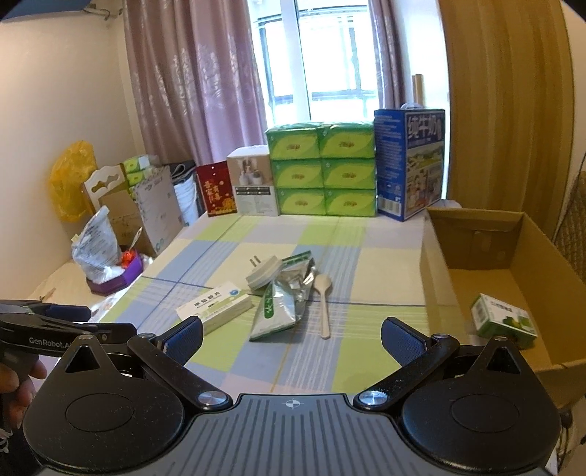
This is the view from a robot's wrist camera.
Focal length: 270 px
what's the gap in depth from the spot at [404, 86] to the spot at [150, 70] 266 mm
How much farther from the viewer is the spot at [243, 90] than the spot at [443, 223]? 1003 mm
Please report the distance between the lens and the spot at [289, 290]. 448 mm
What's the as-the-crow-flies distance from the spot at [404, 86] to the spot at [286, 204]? 1074 mm
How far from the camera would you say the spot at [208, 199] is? 791 mm
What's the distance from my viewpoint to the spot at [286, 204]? 749 mm
